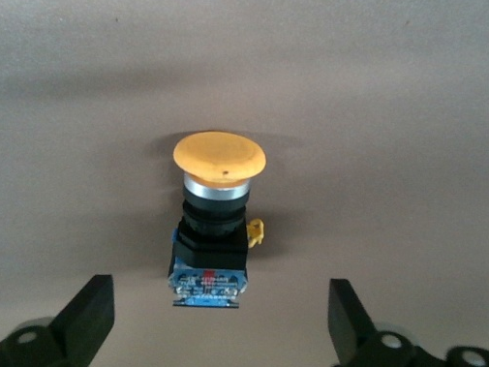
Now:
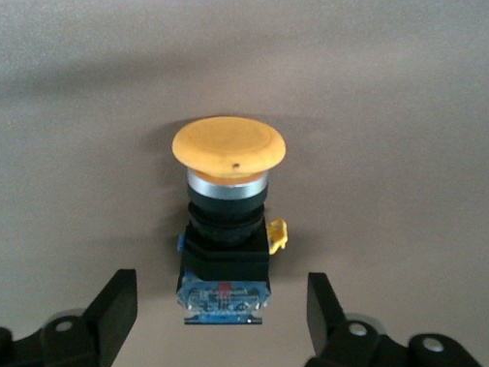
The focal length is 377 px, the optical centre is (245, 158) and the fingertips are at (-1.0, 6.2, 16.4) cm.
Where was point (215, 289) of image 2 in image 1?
[201, 276]
